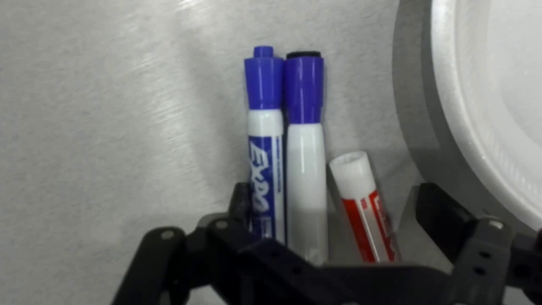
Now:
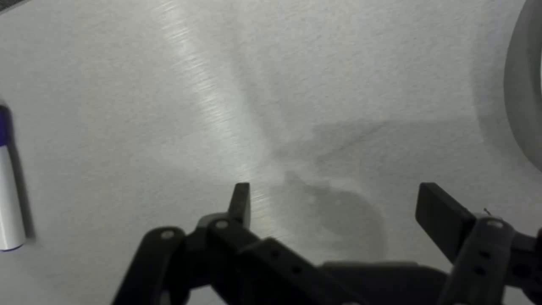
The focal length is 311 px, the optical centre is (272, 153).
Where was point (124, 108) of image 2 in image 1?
out of view
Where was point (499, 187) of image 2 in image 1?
hidden
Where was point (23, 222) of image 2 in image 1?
out of view
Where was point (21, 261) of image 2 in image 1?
out of view
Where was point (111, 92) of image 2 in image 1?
out of view
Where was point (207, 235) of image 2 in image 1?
on the gripper
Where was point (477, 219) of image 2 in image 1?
on the gripper
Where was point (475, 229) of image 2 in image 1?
on the gripper
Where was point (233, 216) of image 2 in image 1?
on the gripper
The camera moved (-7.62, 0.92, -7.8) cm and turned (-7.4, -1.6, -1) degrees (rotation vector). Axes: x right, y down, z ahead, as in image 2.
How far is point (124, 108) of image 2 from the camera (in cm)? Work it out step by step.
Same point in image 1: out of view, so can't triangulate
Estimated depth ≈ 24.6 cm
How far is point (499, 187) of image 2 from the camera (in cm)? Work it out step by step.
Same point in image 1: hidden, so can't triangulate
Estimated depth ≈ 25.3 cm
